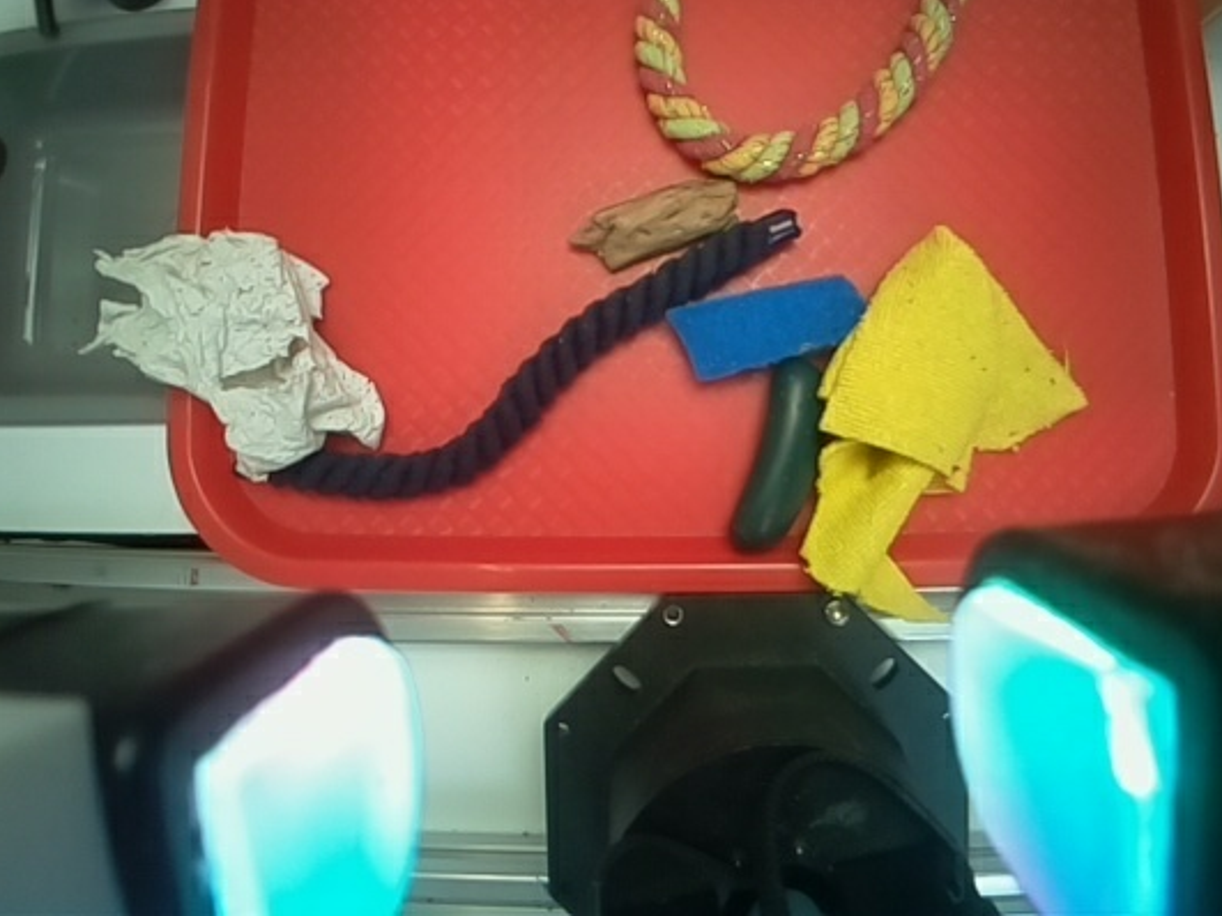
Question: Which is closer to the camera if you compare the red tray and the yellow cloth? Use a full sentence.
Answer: Checking the red tray against the yellow cloth, the one with less depth is the yellow cloth.

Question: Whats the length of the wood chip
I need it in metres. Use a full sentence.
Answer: Lengthwise, the wood chip comes in at around 0.06m.

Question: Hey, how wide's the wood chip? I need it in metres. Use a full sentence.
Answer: To grasp the wood chip, the gripper must open about 0.02m.

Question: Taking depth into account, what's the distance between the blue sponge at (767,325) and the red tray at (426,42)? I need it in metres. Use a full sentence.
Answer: Taking depth into account, the blue sponge and the red tray are 0.18m apart.

